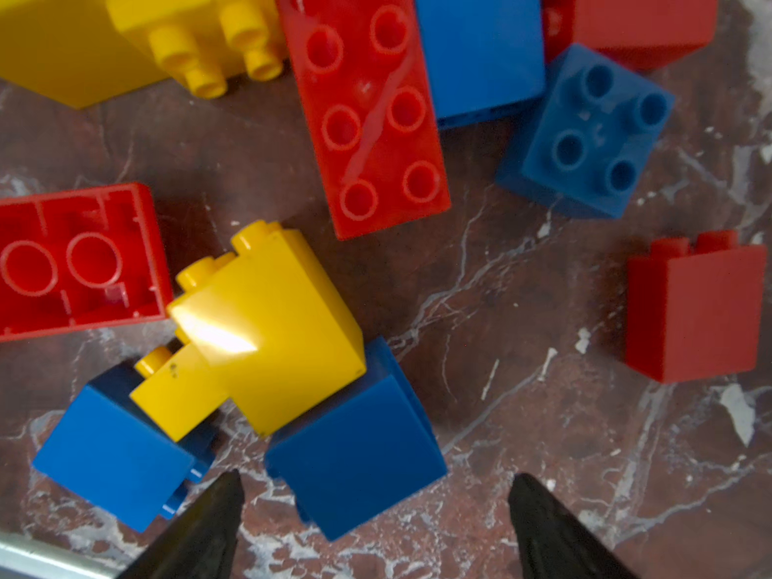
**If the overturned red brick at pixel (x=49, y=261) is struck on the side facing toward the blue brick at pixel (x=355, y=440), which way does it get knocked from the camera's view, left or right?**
left

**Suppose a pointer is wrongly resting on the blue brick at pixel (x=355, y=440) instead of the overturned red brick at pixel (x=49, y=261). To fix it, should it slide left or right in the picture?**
left

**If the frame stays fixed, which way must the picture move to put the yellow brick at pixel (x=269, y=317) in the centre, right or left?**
right

